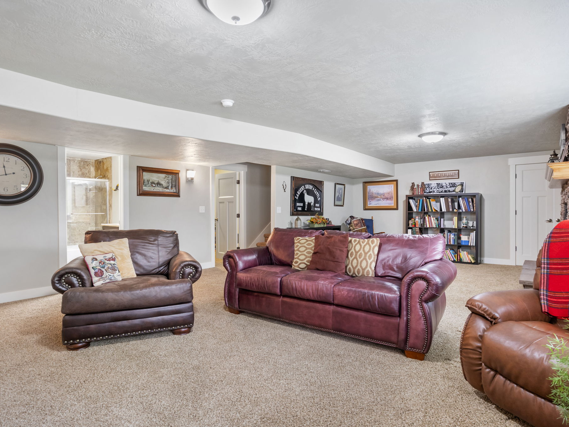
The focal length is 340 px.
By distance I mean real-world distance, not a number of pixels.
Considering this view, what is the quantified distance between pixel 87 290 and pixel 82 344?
416 millimetres

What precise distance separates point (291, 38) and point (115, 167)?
5.05 metres

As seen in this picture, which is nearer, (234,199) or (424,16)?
(424,16)

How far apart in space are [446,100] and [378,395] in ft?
9.61

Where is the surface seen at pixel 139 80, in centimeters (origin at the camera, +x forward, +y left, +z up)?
(299, 127, 117)

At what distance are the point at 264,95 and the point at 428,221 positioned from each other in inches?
207

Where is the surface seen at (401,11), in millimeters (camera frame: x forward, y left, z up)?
(1962, -689, 1186)

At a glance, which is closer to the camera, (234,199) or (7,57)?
(7,57)

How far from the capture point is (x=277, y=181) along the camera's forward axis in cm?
641

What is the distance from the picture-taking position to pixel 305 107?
3.73 meters

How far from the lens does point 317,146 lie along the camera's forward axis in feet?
17.6

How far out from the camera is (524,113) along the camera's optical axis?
3.88 meters

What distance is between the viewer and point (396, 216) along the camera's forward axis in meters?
8.01

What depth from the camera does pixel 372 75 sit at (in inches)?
113

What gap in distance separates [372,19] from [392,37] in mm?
276

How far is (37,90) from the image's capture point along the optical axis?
2.94 meters

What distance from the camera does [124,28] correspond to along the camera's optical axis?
2170mm

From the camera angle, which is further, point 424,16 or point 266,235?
point 266,235

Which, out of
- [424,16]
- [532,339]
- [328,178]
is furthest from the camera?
[328,178]

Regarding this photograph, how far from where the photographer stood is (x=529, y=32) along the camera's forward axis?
217 cm

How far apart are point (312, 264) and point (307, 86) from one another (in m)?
1.72

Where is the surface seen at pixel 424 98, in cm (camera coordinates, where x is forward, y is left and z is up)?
(342, -143, 118)

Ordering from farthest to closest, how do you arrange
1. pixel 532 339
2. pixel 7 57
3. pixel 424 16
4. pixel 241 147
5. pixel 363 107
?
pixel 241 147, pixel 363 107, pixel 7 57, pixel 424 16, pixel 532 339
